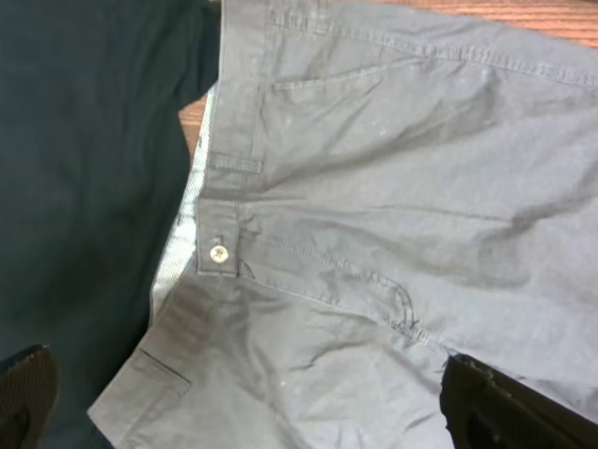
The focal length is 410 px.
lateral gap from the gripper to the grey cloth at (420, 200) ... 0.16 m to the right.
lateral gap from the gripper to the button at (218, 253) ... 0.03 m to the left.
fingertip approach offset of the button at (218, 253) ... 0.25 m.
